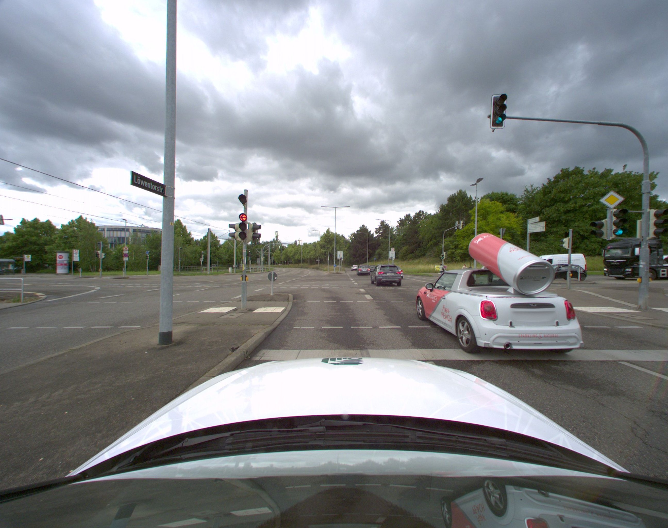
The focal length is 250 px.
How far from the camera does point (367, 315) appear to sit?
292 inches

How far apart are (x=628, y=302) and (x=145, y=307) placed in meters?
17.7

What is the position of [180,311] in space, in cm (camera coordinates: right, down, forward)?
(-520, 157, 819)

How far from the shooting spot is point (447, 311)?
5.01 m

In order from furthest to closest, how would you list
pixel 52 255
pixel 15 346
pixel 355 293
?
pixel 52 255 > pixel 355 293 > pixel 15 346

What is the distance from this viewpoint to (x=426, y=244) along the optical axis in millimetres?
66538

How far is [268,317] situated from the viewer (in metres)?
7.01

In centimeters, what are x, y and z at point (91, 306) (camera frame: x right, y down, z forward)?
(-933, 165, 943)

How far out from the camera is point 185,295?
12.9m

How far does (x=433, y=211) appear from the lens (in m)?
61.0

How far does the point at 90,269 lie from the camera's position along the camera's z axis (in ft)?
151

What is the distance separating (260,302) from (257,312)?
204cm

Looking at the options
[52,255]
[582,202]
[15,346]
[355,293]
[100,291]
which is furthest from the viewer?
[52,255]

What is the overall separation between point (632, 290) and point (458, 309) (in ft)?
50.2

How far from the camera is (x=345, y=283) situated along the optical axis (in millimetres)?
20187

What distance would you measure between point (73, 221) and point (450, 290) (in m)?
77.8

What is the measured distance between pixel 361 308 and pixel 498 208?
159ft

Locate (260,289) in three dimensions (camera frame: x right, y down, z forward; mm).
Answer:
(-4615, 1594, 14749)

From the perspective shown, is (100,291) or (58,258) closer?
(100,291)

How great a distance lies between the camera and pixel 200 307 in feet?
28.9

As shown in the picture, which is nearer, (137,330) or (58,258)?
(137,330)

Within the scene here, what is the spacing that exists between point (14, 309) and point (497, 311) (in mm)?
14974
